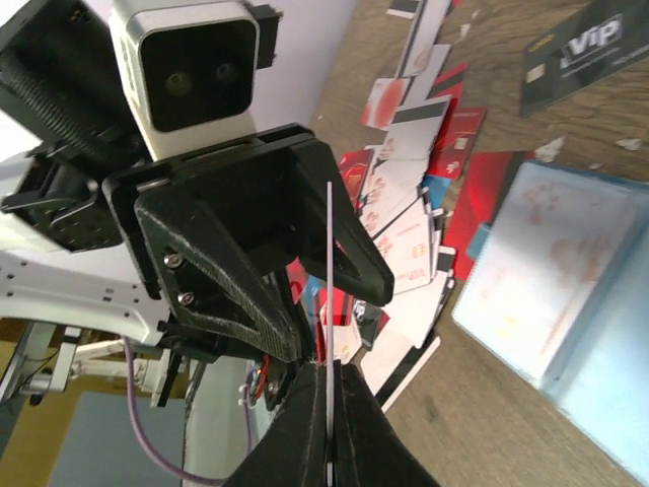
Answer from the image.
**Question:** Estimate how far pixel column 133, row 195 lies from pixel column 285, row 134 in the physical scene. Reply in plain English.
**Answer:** Best guess: 0.078 m.

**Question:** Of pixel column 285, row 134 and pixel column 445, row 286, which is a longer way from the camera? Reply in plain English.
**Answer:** Pixel column 445, row 286, by depth.

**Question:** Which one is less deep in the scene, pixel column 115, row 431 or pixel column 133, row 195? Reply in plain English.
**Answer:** That's pixel column 133, row 195.

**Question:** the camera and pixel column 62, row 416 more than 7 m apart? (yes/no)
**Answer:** No

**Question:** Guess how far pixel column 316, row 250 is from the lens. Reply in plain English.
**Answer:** I'd say 0.196 m.

